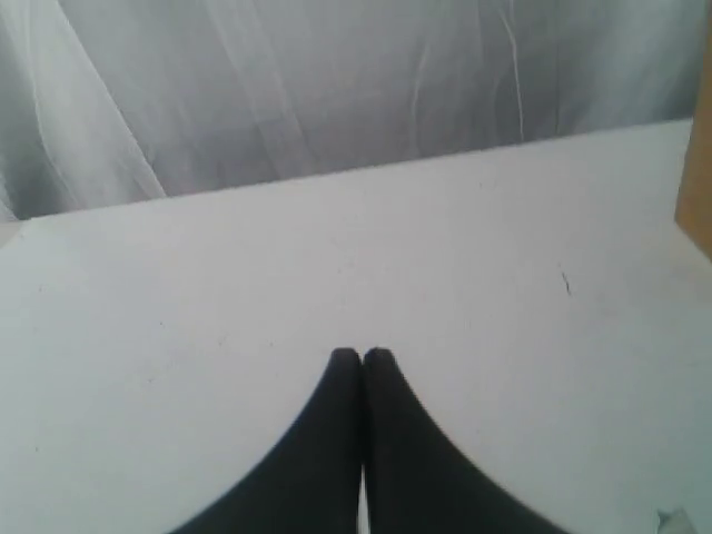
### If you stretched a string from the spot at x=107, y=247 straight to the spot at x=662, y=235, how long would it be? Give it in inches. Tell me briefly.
The 3D distance between the spot at x=107, y=247 and the spot at x=662, y=235 comes to 26 inches.

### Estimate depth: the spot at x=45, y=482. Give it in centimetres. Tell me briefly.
Measured from the camera, the spot at x=45, y=482 is 44 centimetres away.

